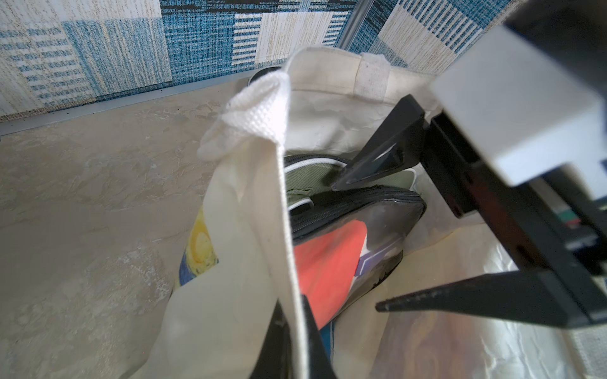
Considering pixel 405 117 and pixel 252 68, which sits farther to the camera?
pixel 252 68

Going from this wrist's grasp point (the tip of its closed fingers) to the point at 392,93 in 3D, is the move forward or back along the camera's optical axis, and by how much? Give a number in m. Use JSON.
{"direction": "forward", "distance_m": 0.062}

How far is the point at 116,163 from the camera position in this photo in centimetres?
31.8

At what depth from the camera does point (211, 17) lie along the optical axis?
40.2 centimetres

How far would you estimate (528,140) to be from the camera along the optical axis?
59mm

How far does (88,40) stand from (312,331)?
0.455 m

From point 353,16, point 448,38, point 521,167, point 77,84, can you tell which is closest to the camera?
point 521,167

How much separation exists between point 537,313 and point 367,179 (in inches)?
3.98

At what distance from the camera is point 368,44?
0.692m

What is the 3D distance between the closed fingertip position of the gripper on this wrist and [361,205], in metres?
0.095

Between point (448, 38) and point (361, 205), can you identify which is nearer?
point (361, 205)

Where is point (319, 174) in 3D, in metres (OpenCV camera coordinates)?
(0.020, -0.007, 0.163)

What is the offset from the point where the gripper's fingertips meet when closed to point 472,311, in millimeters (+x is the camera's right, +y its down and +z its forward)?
(88, 8, 9)

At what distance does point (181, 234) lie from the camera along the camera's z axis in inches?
11.94

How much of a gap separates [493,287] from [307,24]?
656 mm

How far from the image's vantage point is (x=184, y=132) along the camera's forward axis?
38.0cm

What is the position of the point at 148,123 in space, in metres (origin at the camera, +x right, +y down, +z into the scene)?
(-0.249, -0.096, 0.365)

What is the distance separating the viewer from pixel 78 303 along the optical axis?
0.779 feet

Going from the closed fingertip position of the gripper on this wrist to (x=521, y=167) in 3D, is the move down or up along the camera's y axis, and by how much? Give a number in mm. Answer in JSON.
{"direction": "up", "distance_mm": 55}

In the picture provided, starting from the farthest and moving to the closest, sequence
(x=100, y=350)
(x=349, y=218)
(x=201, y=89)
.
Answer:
(x=201, y=89), (x=100, y=350), (x=349, y=218)

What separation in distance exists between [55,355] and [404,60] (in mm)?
879

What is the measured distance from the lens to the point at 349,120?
0.167 m

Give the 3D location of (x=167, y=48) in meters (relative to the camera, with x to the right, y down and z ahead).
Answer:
(-0.230, -0.232, 0.388)

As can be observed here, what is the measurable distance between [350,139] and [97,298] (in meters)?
0.323

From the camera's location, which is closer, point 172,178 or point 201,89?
point 172,178

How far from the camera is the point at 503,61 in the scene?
0.206 ft

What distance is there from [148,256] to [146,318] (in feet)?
0.222
